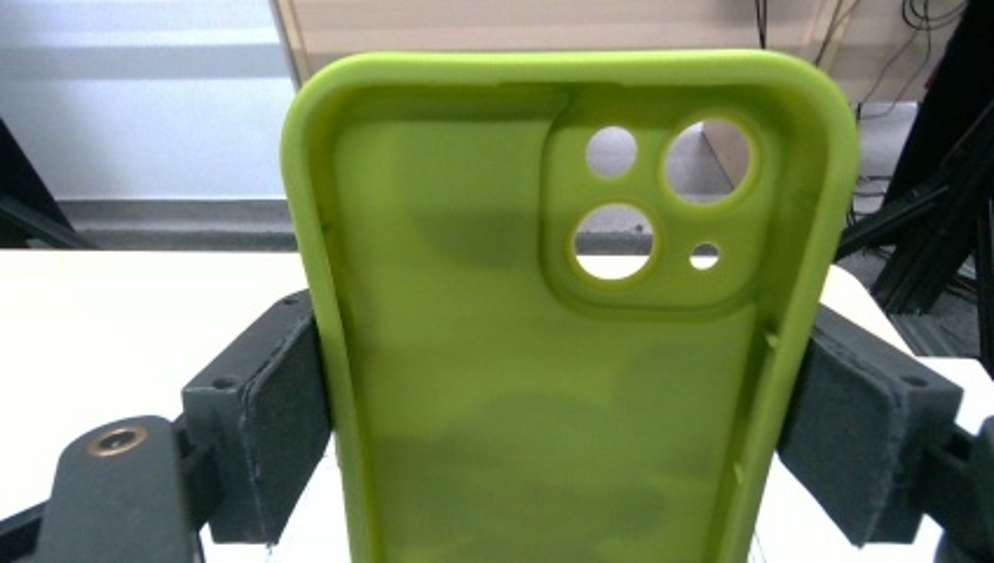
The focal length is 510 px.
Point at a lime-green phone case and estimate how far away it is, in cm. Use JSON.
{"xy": [563, 353], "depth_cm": 8.3}
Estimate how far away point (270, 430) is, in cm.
6.5
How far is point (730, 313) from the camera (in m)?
0.079
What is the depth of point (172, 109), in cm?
127.0
